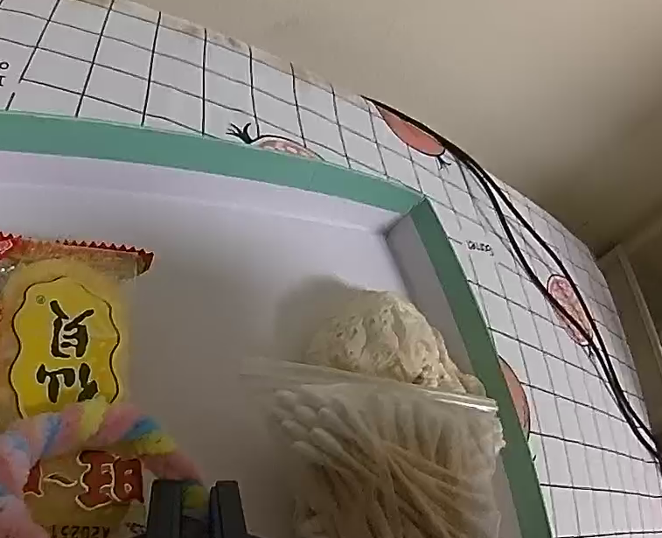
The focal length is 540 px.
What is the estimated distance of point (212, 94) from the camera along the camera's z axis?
0.861 feet

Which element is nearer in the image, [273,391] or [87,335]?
[87,335]

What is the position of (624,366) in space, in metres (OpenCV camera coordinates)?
(0.265, 0.070, 0.419)

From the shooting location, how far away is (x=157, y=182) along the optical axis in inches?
7.44

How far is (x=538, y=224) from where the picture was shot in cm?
43.4

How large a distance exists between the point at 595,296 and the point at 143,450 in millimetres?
445

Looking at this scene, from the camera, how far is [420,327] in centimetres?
19.7

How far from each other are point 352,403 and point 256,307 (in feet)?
0.214

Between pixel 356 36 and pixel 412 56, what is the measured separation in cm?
4.9

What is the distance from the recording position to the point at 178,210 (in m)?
0.195

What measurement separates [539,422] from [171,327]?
21.5 centimetres

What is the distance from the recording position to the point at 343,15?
0.368 m

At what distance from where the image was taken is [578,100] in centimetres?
44.0

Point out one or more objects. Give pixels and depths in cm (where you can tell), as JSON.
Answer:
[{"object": "teal-rimmed white box", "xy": [155, 144], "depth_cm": 17.9}, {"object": "yellow snack packet", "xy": [53, 371], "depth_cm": 10.9}, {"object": "pastel fuzzy ring", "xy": [16, 507]}, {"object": "cream lace cloth", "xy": [372, 328]}]

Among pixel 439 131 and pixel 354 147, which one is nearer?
pixel 354 147

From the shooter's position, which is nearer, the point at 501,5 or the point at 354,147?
the point at 354,147

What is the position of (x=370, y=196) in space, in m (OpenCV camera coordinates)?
(0.019, -0.033, 0.247)

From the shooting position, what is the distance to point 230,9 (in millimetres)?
349
